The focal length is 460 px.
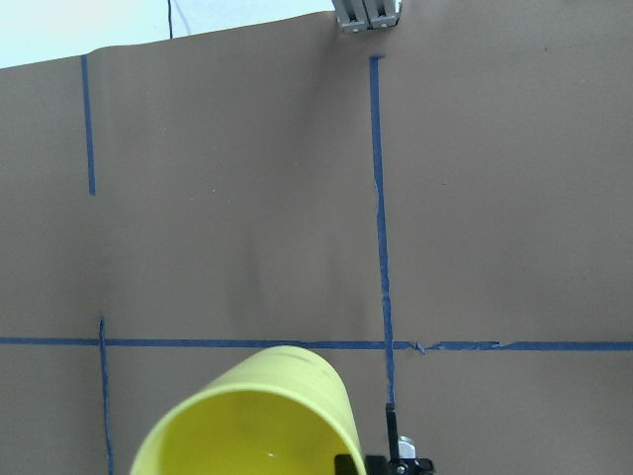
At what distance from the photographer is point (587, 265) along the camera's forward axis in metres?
0.491

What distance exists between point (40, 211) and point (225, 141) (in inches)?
12.01

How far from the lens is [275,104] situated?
569 mm

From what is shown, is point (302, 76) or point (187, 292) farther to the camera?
point (187, 292)

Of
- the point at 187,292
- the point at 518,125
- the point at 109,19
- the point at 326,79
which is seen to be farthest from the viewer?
the point at 109,19

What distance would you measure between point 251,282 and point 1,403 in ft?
1.492

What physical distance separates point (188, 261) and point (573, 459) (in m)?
0.511

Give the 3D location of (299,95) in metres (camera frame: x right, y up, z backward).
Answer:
(-0.023, 0.172, -0.561)

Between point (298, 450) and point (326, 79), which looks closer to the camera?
point (298, 450)

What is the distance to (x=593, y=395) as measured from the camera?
494 mm

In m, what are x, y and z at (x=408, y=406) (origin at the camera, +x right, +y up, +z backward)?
(0.108, -0.202, -0.542)

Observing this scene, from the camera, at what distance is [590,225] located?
1.604ft

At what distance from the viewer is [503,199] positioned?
0.509m

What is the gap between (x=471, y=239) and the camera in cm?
51.9

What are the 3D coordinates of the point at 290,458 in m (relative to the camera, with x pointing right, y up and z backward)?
(-0.013, -0.102, -0.210)

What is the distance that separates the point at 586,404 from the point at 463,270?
19.3 cm

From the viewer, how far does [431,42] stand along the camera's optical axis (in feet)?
1.709

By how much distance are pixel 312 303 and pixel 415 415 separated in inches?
7.08

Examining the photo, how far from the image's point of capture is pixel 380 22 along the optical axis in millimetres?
515

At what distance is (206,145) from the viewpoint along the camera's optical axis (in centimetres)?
59.4

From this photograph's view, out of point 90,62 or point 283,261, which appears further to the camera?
point 90,62

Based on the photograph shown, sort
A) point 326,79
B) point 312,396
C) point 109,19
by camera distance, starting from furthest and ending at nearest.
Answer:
point 109,19 → point 326,79 → point 312,396
